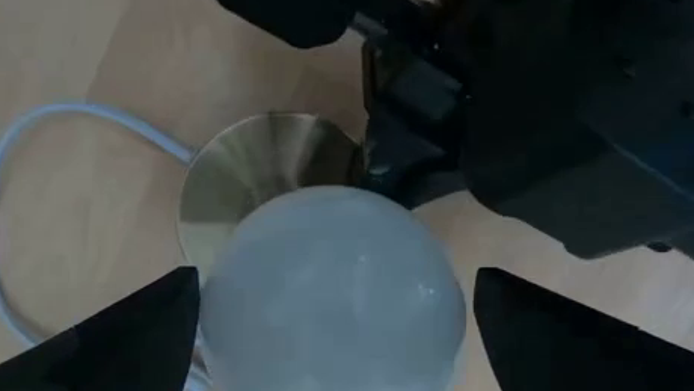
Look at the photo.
**Cropping in from just one edge, from which edge, top or bottom, would the round metallic base disc survive longer than the lightbulb?**
bottom

**Assuming identical actual sizes, which would cover fewer pixels: the round metallic base disc or the lightbulb?**
the round metallic base disc

